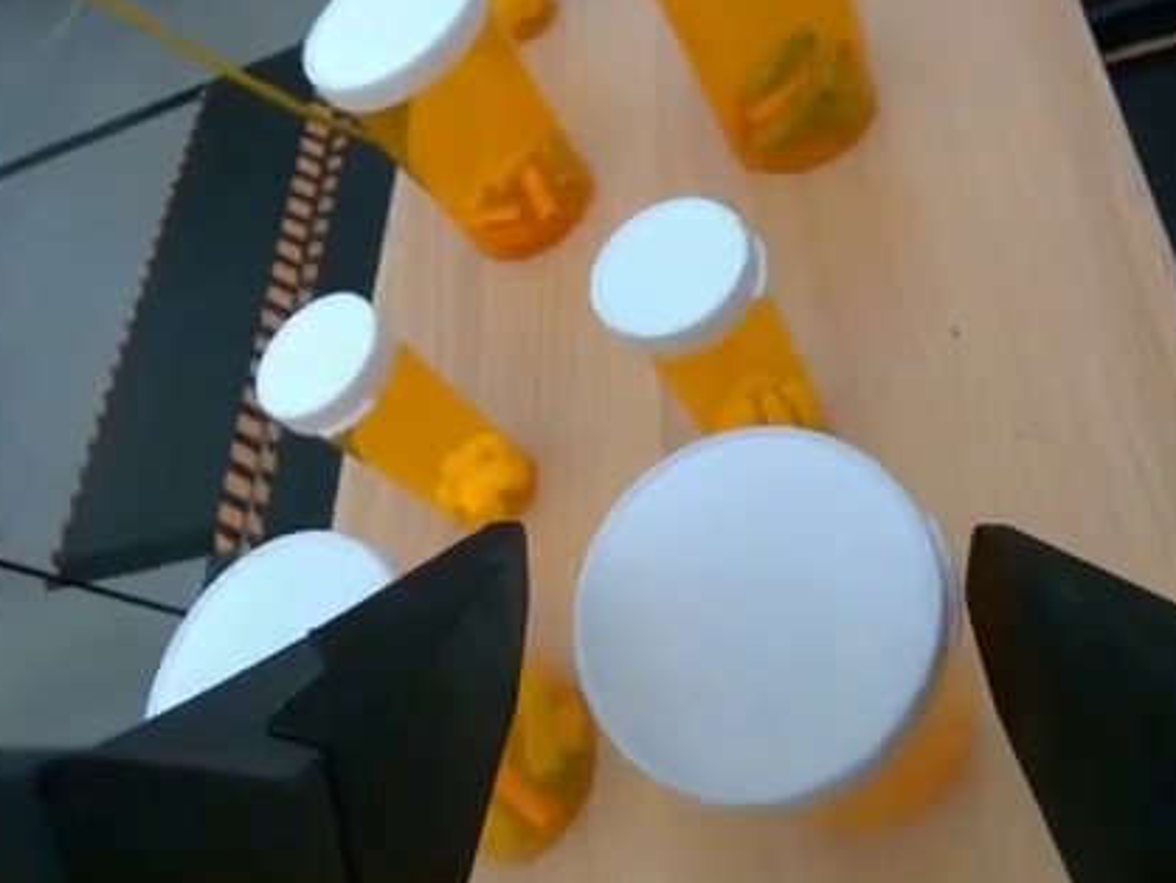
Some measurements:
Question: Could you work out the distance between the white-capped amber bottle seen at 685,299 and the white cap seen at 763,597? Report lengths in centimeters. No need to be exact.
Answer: About 5 cm.

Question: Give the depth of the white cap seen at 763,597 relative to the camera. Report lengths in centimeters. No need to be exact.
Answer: About 10 cm.

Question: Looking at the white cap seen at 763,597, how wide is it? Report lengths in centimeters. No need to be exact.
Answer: About 4 cm.

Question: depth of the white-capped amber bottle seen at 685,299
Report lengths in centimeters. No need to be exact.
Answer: About 14 cm.

